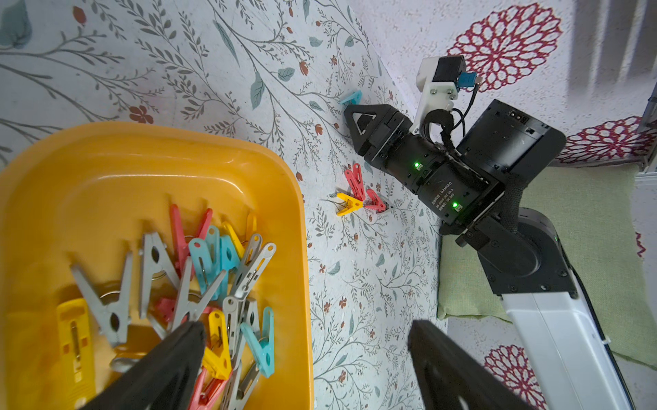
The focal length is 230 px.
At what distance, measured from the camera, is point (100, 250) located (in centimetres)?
15.1

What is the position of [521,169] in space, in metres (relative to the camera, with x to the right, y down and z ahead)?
(0.183, -0.028, 0.199)

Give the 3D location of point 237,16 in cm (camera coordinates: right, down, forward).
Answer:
(-7.7, -18.3, 24.0)

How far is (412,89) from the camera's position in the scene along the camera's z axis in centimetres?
54.3

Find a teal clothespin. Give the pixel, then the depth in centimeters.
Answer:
[352, 96], 36.0 centimeters

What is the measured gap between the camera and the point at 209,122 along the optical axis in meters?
0.212

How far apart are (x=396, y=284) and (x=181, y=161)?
435 millimetres

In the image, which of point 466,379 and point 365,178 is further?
point 365,178

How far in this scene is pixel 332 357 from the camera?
0.314 m

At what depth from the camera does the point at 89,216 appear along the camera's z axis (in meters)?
0.147

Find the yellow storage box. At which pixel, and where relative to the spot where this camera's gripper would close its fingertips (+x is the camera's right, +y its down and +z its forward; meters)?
[106, 169], offset (-0.135, -0.071, 0.055)

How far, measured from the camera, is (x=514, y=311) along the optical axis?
21.3 centimetres

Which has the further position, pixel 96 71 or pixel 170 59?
pixel 170 59

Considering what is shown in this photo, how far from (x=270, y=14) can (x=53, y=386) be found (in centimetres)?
34.7

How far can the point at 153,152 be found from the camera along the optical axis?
0.487 ft

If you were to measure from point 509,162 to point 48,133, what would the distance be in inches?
13.63

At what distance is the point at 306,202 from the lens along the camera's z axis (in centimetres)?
29.2

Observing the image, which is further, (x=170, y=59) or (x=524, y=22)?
(x=524, y=22)

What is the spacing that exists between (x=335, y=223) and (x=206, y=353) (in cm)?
21.1
